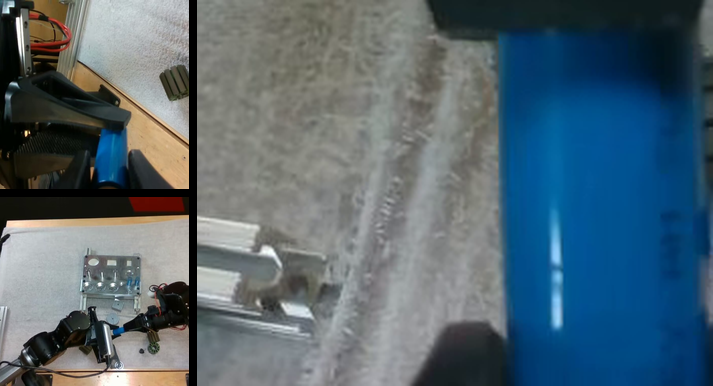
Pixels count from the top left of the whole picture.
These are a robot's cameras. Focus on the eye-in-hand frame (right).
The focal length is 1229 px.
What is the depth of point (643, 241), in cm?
10.9
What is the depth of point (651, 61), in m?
0.109
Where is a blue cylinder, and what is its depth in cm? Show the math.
Position in the image: (600, 255)
Edges: (505, 266), (703, 263)
Span in the image = √((703 - 505)² + (266 - 263)²) = 198 px
Physical span ≈ 1.8 cm
Distance = focal length · physical span / span in the image = 1229 · 1.8 / 198 = 11.2 cm
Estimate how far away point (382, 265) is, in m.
0.373
